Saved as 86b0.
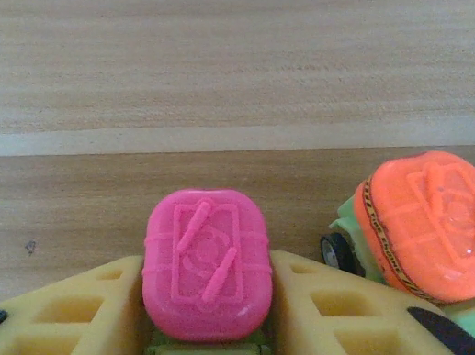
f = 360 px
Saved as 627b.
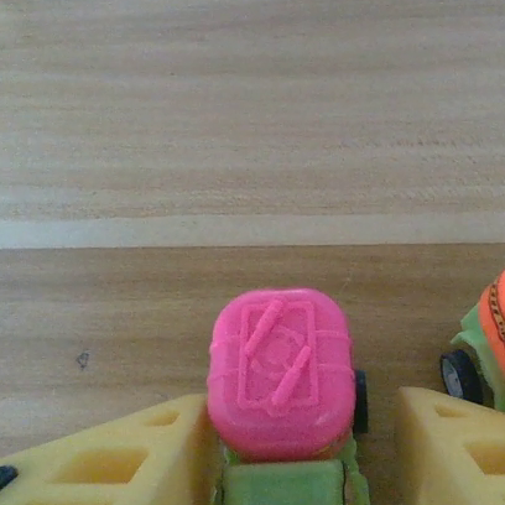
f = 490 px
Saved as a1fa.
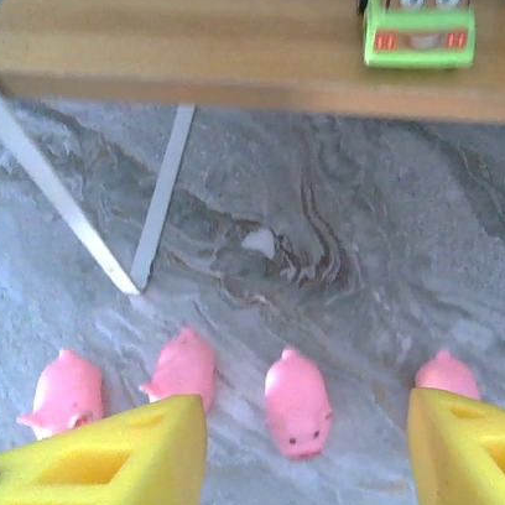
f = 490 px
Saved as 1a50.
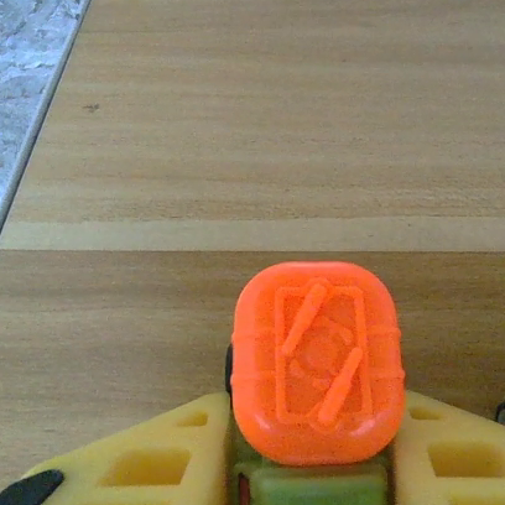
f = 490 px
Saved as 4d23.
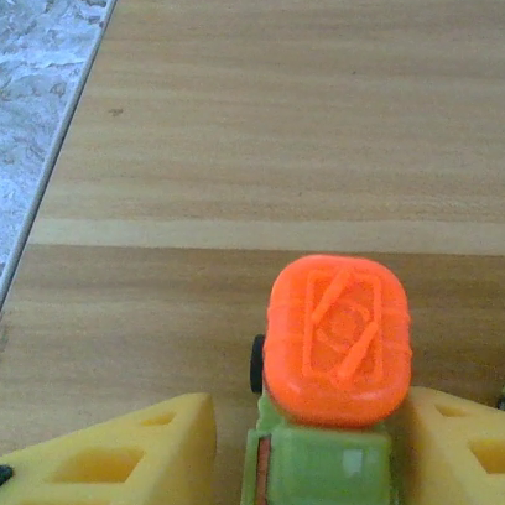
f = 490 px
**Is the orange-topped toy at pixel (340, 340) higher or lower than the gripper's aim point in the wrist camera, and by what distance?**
Up 0.021 m.

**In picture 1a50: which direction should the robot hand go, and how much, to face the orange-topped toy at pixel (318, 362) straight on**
Right 0.001 m / up 0.027 m.

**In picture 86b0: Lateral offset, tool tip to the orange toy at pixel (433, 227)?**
Right 0.044 m.

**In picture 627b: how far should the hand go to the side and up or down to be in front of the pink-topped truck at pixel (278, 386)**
Left 0.005 m / up 0.018 m.

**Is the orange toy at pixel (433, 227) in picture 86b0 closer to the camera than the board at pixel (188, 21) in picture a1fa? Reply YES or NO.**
YES.

